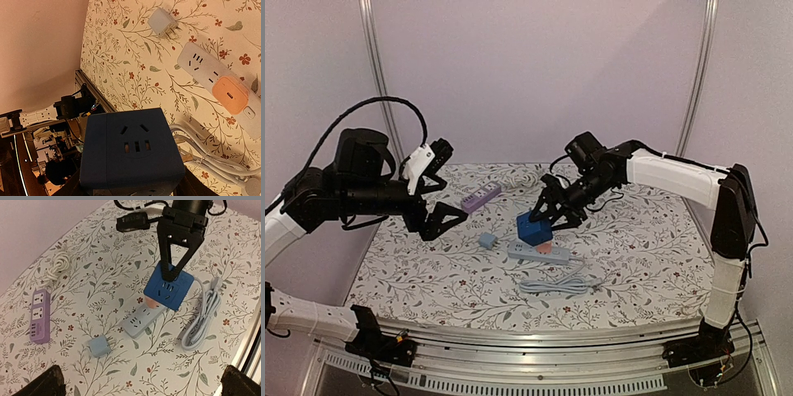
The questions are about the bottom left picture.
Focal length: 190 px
Q: What direction, left or right, puts the gripper in line with the dark-blue plastic cube adapter @ (167, 288)?
A: right
Q: What advance is still needed to bring the fingertips level with the dark-blue plastic cube adapter @ (167, 288) (m)?
A: 0.178
